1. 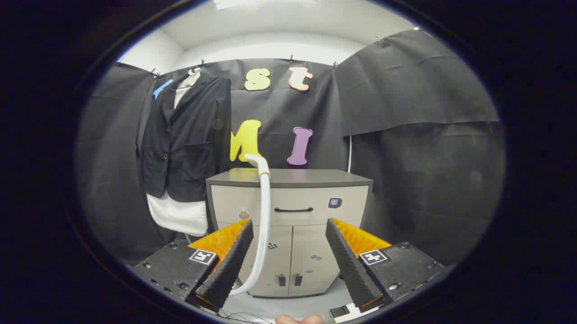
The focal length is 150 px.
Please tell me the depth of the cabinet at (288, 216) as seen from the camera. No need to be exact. 396 millimetres.
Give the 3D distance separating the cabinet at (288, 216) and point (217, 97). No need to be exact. 551 millimetres.
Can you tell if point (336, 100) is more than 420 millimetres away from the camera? Yes.
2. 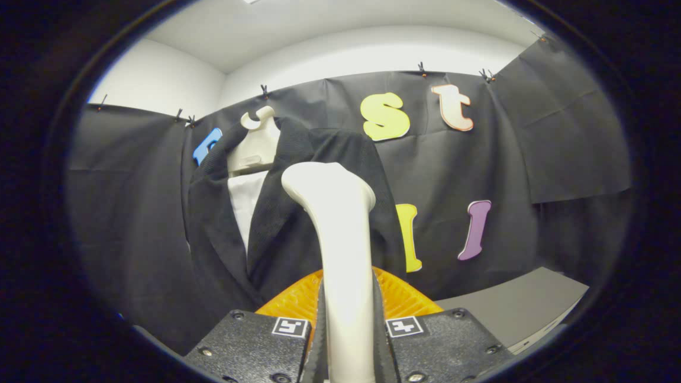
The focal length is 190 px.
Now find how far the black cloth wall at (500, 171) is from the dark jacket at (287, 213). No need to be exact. 877 millimetres.
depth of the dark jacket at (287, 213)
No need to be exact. 249 millimetres.
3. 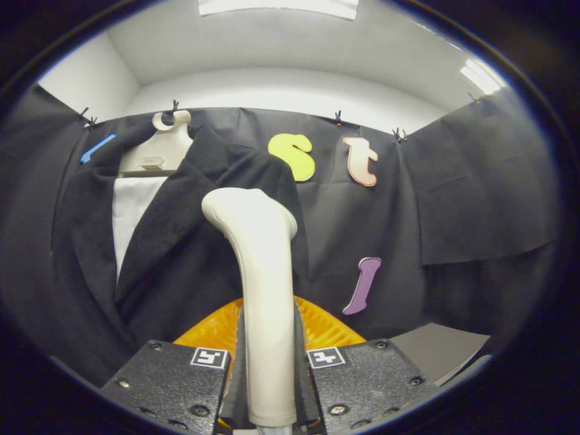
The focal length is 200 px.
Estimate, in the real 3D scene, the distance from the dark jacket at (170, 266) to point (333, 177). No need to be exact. 716 millimetres.
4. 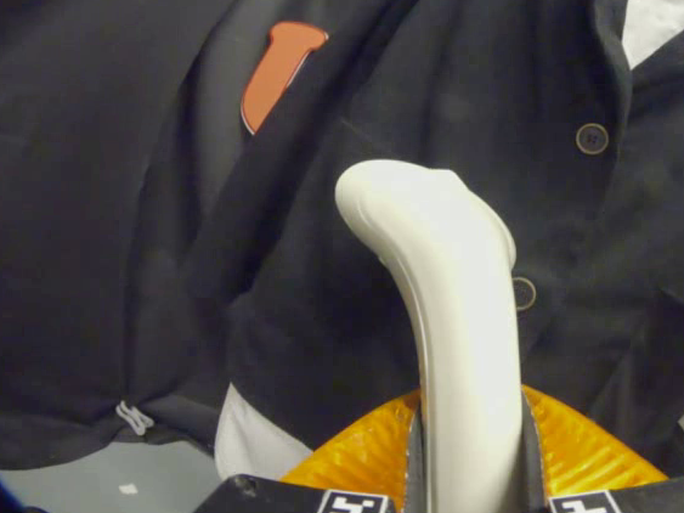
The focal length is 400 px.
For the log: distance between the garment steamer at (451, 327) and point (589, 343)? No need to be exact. 150 millimetres.
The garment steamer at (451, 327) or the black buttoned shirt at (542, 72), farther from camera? The black buttoned shirt.
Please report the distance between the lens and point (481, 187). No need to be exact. 220 millimetres.
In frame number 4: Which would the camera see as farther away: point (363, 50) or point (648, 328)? Point (363, 50).
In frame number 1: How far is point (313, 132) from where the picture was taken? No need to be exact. 1029 millimetres.
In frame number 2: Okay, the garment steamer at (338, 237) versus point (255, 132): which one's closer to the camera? The garment steamer at (338, 237).
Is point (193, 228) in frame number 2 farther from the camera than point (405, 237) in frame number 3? No.
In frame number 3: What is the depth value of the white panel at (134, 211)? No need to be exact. 178 millimetres.
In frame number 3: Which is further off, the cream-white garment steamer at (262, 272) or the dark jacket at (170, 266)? The dark jacket.
